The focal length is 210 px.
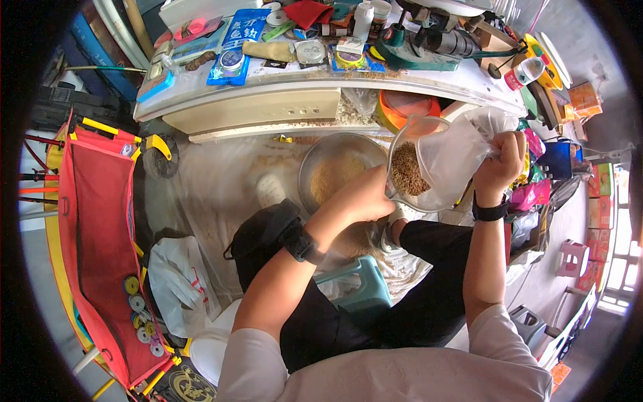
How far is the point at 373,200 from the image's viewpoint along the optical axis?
27.4 cm

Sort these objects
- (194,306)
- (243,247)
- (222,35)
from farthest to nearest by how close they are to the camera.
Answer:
(194,306)
(222,35)
(243,247)

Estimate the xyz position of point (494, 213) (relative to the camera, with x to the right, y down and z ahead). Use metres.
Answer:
(0.241, 0.025, 0.236)

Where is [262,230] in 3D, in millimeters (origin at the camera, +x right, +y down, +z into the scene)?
(-108, 52, 298)

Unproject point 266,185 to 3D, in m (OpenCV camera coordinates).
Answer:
(-0.250, -0.041, 0.744)

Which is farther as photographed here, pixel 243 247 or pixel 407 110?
pixel 407 110

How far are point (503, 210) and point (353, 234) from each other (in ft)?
1.96

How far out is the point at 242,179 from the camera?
78.9 centimetres

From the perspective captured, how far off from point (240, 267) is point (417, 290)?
0.39 meters

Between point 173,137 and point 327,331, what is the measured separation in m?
0.99

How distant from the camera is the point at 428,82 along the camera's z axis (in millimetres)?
404

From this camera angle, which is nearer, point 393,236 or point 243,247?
point 243,247

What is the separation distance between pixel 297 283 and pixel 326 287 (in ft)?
2.00

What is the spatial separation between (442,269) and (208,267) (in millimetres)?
872

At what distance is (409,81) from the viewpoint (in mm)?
399

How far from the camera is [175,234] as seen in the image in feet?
2.43

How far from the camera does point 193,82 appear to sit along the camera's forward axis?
35.6 cm

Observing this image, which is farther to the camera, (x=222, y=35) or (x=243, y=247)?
(x=222, y=35)

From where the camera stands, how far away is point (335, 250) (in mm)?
785

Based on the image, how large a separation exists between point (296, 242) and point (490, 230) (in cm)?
29.0

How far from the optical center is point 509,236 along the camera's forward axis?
65.8 cm

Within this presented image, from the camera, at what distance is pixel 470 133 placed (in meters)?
0.22

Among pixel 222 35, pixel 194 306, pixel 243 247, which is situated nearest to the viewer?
pixel 243 247
